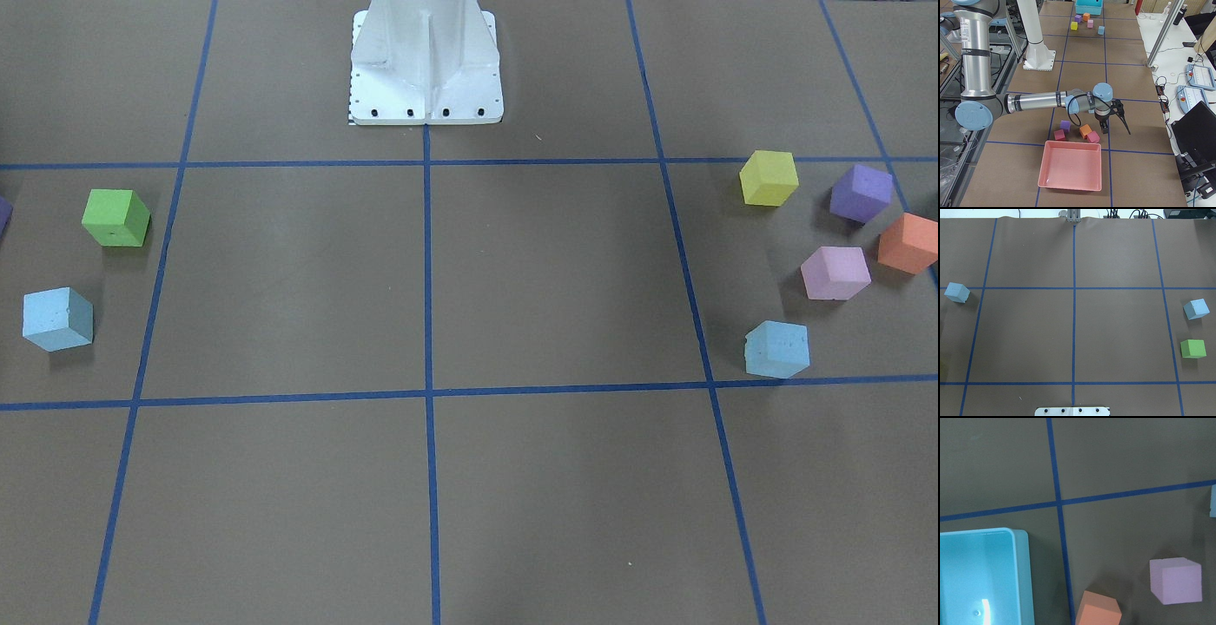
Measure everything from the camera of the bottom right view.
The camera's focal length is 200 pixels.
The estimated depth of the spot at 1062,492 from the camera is 15 inches.
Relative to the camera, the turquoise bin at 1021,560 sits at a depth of 12 inches.
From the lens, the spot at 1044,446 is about 15 inches away.
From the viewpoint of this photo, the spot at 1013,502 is 15 inches away.
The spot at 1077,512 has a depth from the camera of 15 inches.
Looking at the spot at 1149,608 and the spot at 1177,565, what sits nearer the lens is the spot at 1177,565.
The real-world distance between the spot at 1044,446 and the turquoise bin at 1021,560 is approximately 8 inches.
